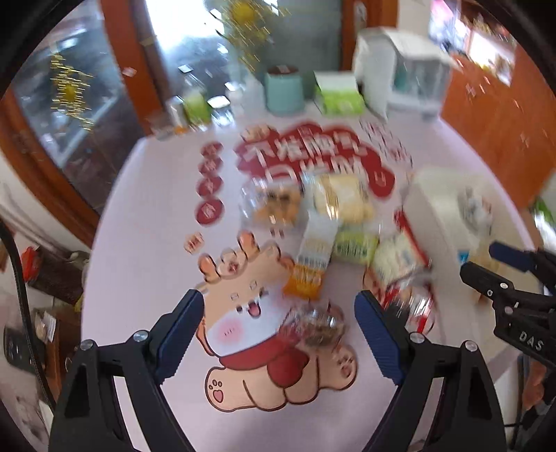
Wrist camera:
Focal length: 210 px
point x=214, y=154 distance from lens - 46.7 centimetres
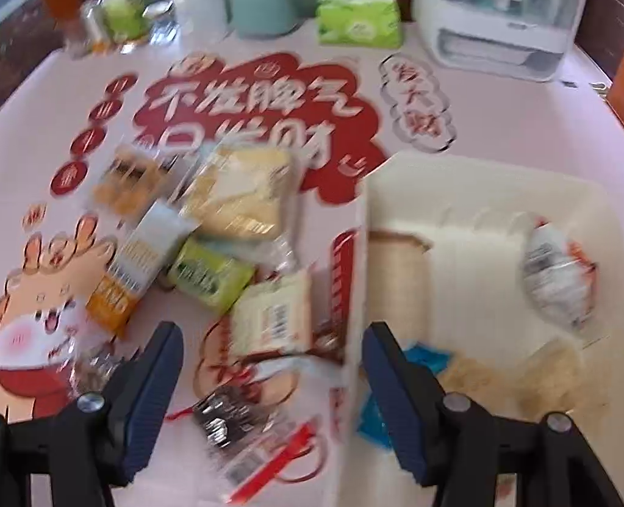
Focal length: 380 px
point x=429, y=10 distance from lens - 44.2 centimetres
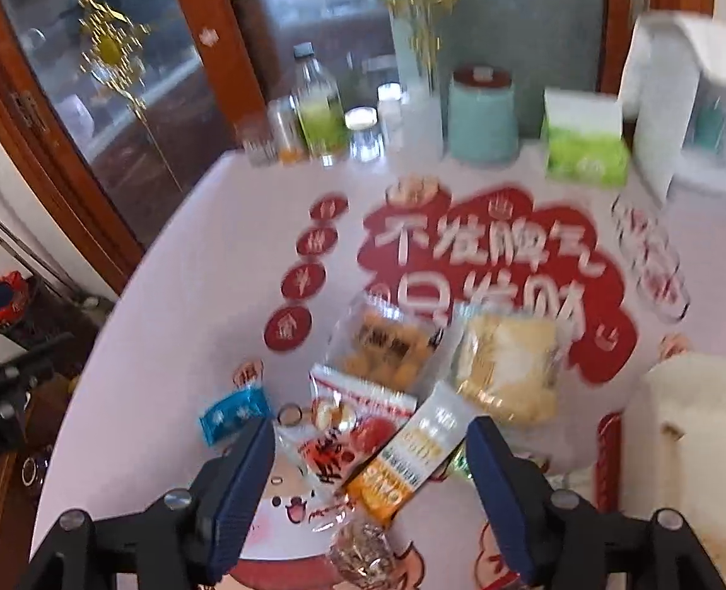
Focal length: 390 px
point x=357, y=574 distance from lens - 23.6 centimetres
